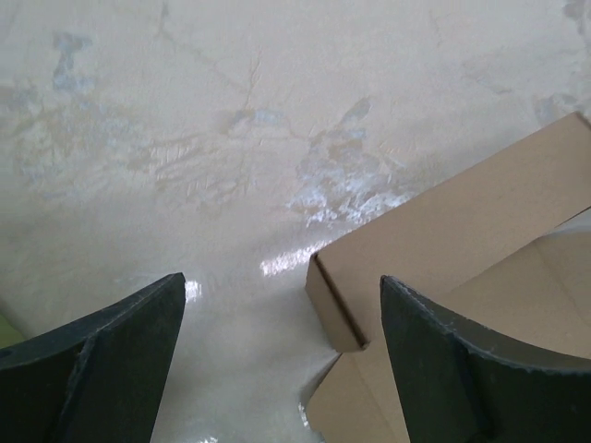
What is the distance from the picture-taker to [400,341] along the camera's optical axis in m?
0.12

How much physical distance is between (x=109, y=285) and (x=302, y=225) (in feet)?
0.47

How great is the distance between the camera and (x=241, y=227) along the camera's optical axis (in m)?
0.27

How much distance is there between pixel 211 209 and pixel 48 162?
0.13m

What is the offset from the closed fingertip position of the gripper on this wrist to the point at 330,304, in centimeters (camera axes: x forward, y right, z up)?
(3.7, 2.3, -1.7)

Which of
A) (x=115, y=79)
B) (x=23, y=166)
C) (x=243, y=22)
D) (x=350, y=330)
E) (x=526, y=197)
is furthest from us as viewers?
(x=243, y=22)

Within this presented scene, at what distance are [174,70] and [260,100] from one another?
7.5 centimetres

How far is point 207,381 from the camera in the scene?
240 mm

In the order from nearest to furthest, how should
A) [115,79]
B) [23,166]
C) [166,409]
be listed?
[166,409] < [23,166] < [115,79]

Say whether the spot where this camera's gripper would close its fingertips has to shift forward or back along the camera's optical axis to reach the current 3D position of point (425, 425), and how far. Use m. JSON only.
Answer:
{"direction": "back", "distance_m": 0.051}

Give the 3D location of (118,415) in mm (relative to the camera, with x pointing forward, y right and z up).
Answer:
(93, -48, -50)

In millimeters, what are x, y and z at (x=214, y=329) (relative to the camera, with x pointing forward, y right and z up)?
(248, -60, -72)

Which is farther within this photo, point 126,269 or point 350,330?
point 126,269

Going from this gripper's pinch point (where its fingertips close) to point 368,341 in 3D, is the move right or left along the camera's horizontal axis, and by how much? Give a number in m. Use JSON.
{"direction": "right", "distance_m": 0.038}

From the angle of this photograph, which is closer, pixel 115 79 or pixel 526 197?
pixel 526 197

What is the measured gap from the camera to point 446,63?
1.035 ft

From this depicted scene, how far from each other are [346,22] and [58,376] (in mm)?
337

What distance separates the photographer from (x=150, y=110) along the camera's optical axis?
284 millimetres

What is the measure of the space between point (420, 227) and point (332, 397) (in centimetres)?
13.7

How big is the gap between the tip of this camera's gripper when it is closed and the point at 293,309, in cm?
11.3

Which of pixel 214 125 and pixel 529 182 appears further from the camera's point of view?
pixel 214 125

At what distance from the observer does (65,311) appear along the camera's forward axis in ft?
0.80

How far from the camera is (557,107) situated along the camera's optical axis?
1.026 ft

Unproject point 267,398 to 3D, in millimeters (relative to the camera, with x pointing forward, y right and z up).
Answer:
(240, -23, -117)

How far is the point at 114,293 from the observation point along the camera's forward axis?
24.9 centimetres

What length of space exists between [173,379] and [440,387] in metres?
0.20

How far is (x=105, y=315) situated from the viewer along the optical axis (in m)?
0.10
